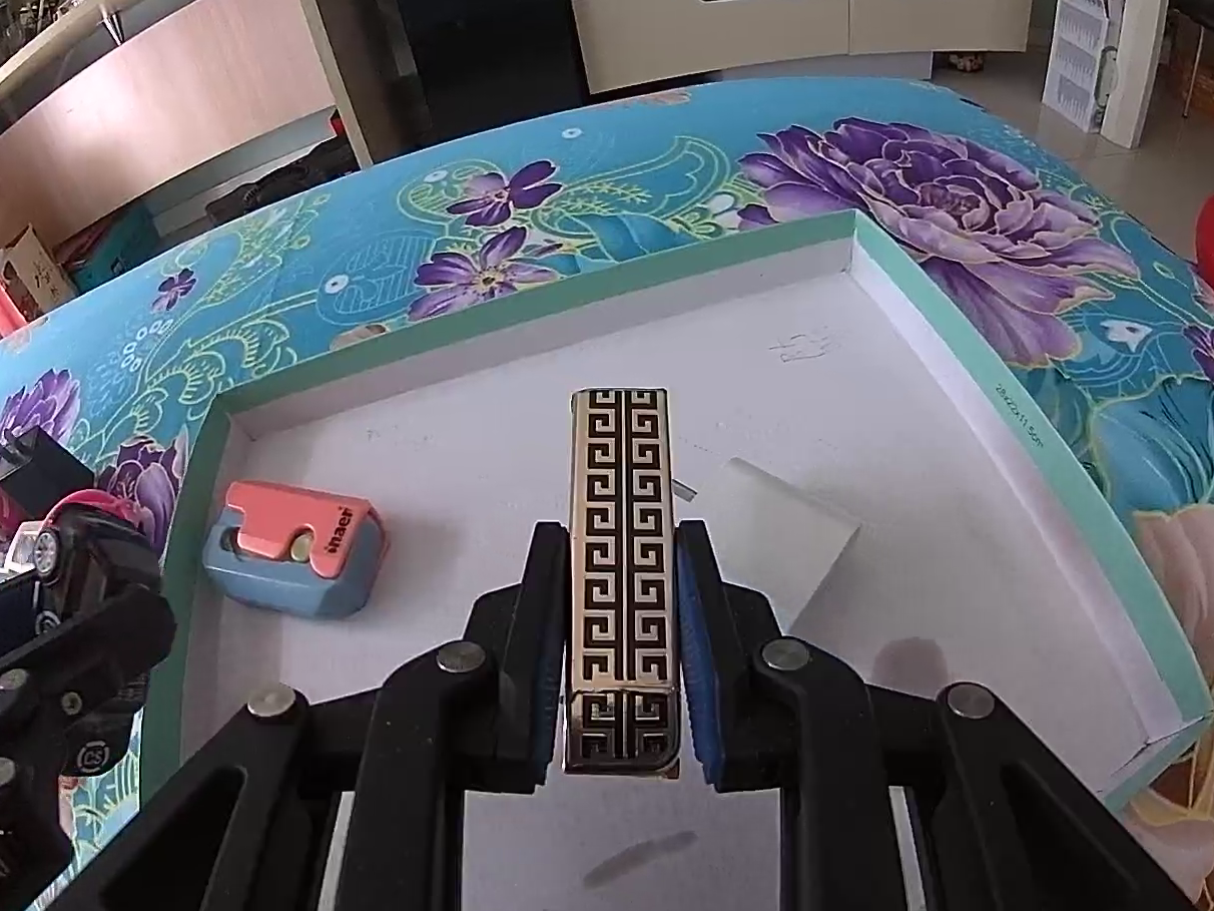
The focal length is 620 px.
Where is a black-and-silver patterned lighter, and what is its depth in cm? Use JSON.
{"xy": [623, 667], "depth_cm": 9.6}
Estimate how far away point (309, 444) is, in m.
0.239
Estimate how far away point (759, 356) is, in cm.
23.0
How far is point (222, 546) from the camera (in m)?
0.187
